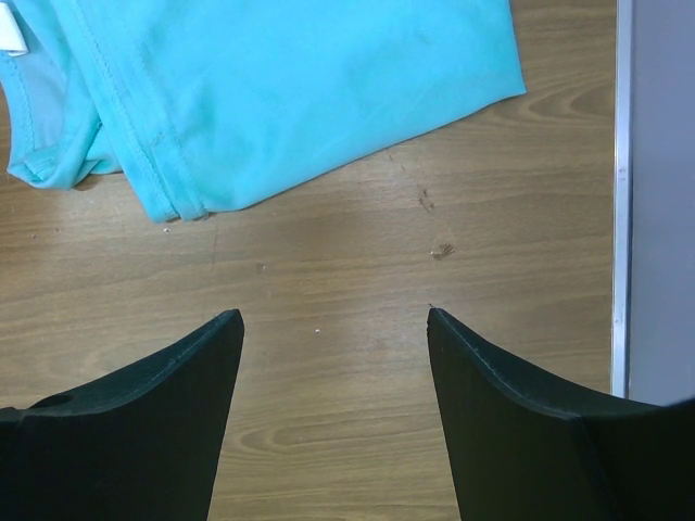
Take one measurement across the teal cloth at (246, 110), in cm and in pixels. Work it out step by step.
True size ≈ 29.5 cm
Edge pixels: (10, 110), (474, 110)
Size in the image = 474 - 10 = 464 px
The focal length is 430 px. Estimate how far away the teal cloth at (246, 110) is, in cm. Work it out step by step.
Distance from the camera = focal length · true size / size in the image = 430 · 29.5 / 464 = 27.3 cm
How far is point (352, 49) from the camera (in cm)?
25.1
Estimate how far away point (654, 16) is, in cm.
27.9
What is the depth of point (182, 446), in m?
0.095
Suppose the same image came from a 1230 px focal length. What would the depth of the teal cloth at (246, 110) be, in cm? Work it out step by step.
Distance from the camera = focal length · true size / size in the image = 1230 · 29.5 / 464 = 78.2 cm
